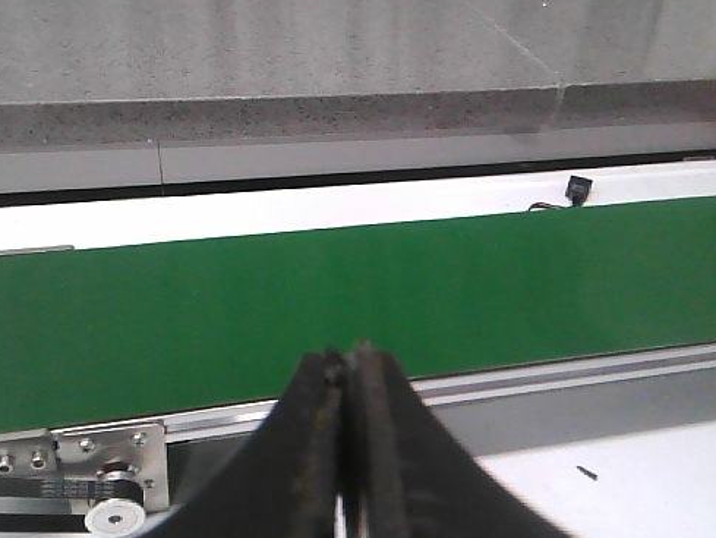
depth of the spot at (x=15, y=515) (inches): 14
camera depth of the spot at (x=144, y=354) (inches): 15
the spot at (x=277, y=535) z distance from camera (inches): 3
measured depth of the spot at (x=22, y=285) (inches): 17
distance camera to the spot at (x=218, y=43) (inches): 28
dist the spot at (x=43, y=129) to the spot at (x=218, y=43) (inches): 8
